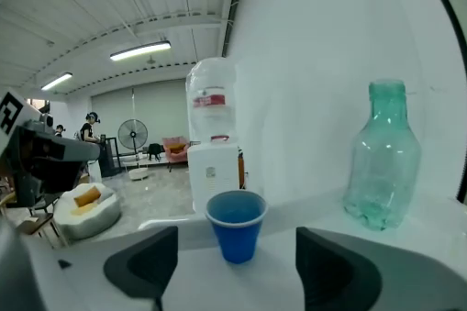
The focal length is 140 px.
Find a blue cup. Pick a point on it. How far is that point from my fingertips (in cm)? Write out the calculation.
Where the fingertips would meet: at (225, 224), depth ≈ 10.7 cm
Blue cup: at (236, 214), depth ≈ 17.9 cm
Forward = object depth − fingertip depth = 17.9 − 10.7 = 7.2 cm
Right of the fingertips ≈ 1.1 cm
Down from the fingertips ≈ 2.2 cm
Straight-line distance = √(forward² + right² + down²) = √(7.2² + 1.1² + 2.2²) = 7.6 cm
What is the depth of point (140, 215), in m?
1.483
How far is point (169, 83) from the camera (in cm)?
359.2
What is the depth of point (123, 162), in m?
3.414
